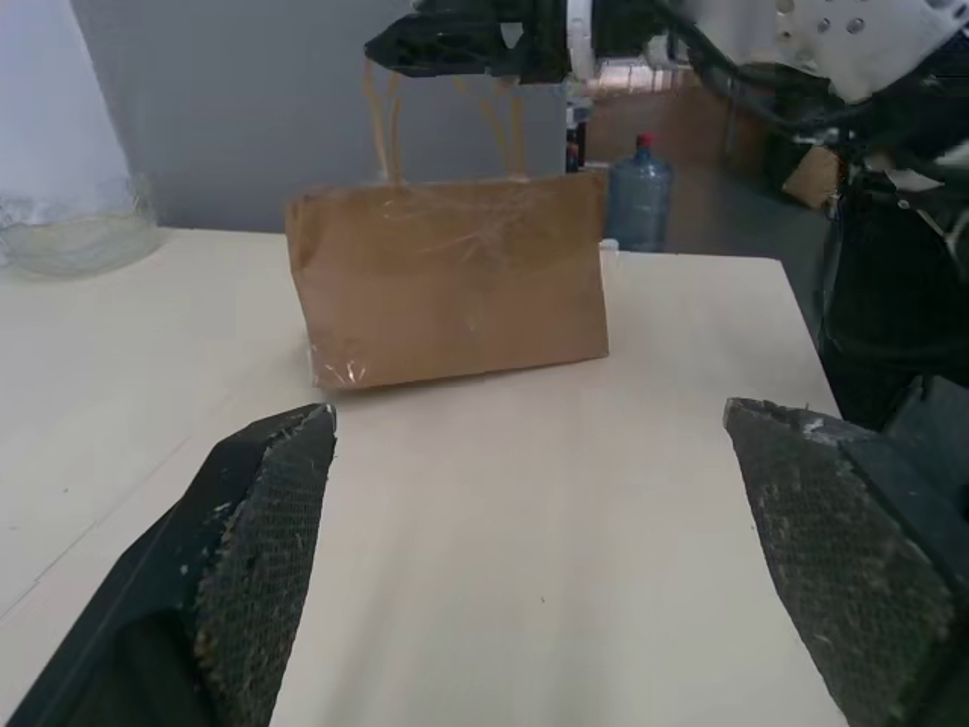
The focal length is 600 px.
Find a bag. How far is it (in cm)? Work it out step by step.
Position in the image: (450, 279)
Endpoints: (287, 235), (603, 197)
Size in pixels = sqrt((603 - 287)**2 + (235 - 197)**2) = 318 px
Physical size ~ 21.5 cm
Depth = focal length * physical size / size in pixels = 600 * 21.5 / 318 = 40.6 cm
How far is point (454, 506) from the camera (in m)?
0.319
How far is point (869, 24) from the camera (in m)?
0.250
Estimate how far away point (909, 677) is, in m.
0.060
